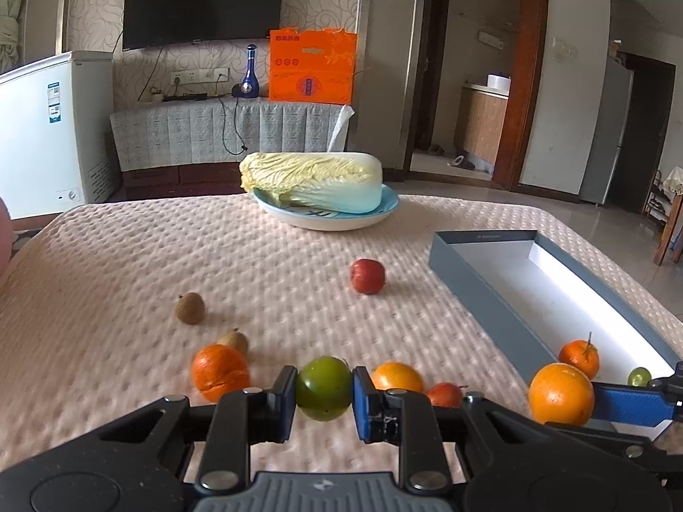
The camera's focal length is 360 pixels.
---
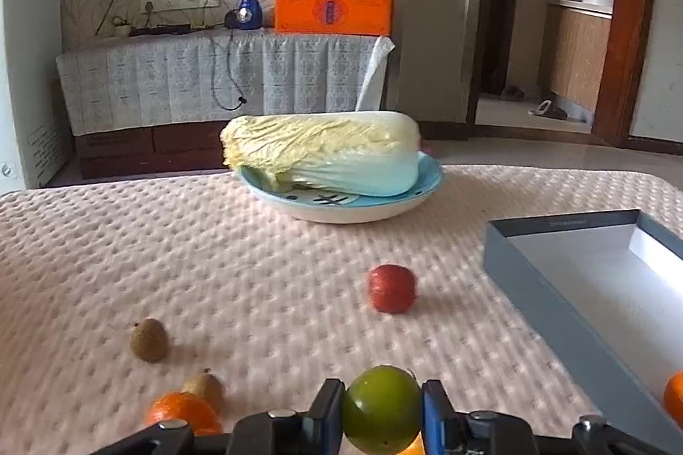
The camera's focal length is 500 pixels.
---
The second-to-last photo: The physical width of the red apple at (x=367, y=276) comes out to 34 mm.
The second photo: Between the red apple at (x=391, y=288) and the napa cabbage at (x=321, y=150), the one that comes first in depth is the red apple.
